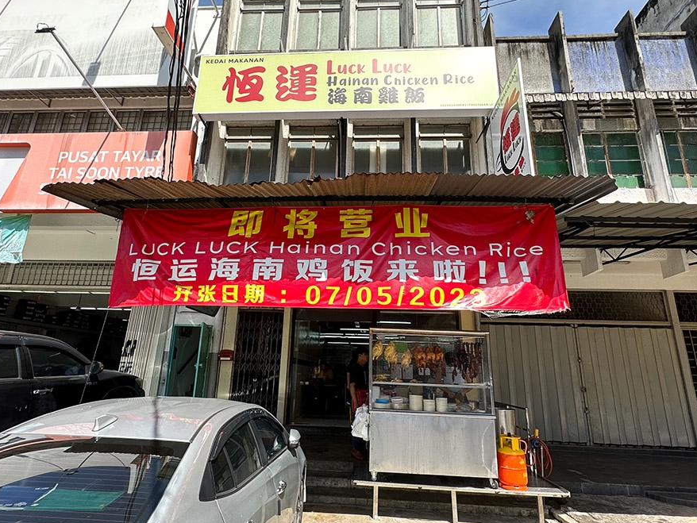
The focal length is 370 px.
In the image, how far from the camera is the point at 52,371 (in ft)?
16.8

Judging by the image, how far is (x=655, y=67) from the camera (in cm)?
894

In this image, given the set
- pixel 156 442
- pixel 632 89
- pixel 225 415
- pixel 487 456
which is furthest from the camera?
pixel 632 89

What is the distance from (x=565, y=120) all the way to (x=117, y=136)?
31.7 feet

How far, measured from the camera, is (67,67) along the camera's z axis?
8710 mm

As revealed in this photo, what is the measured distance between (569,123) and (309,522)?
9219mm

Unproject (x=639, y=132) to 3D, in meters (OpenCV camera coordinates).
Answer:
(6.52, -2.90, 8.51)

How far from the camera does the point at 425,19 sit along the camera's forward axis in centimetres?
891

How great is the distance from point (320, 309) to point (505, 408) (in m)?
4.16

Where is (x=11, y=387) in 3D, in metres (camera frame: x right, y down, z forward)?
(-4.14, 1.55, 4.48)

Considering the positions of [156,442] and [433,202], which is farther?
[433,202]

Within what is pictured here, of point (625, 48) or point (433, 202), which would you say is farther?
point (625, 48)

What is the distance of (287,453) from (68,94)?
9.79 meters

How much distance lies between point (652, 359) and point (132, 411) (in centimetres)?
1076

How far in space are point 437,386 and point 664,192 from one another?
6.83m

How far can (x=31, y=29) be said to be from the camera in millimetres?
9116

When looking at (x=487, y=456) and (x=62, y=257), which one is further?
(x=62, y=257)

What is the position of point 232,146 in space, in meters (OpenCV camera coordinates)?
(-2.63, -2.60, 8.38)

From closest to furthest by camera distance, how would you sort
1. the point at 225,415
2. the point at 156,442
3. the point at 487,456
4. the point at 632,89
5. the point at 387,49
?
the point at 156,442, the point at 225,415, the point at 487,456, the point at 387,49, the point at 632,89

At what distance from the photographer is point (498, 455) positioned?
5.15m

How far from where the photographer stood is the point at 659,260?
28.2ft

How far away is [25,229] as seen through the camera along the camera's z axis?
6.99 m

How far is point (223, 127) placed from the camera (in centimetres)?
832
